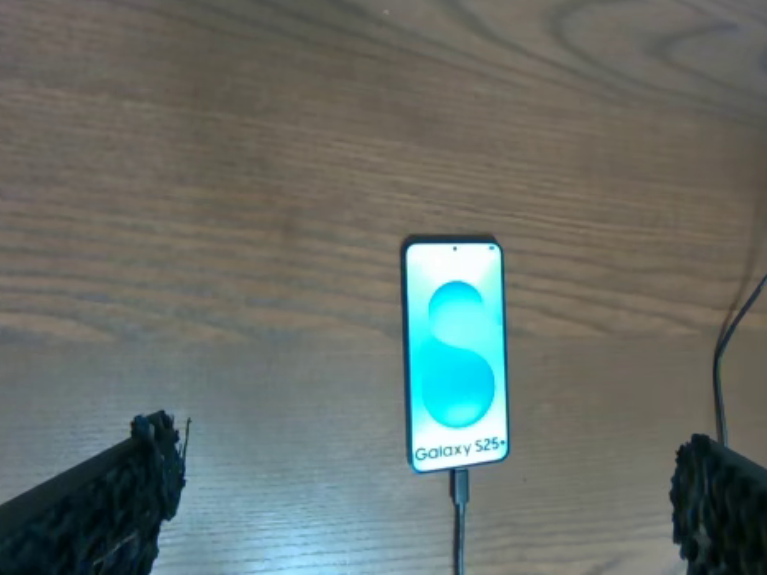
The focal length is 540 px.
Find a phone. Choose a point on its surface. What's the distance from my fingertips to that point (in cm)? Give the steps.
Where the fingertips would meet: pixel (420, 468), depth ≈ 9.5 cm
Phone: pixel (452, 301), depth ≈ 37.2 cm
Forward = object depth - fingertip depth = 37.2 - 9.5 = 27.7 cm
Right of the fingertips ≈ 1.9 cm
Down from the fingertips ≈ -1.9 cm
Distance = sqrt(forward^2 + right^2 + down^2) = sqrt(27.7^2 + 1.9^2 + (-1.9)^2) = 27.8 cm
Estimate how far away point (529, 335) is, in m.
0.40
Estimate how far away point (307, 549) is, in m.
0.34
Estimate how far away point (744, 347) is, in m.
0.48
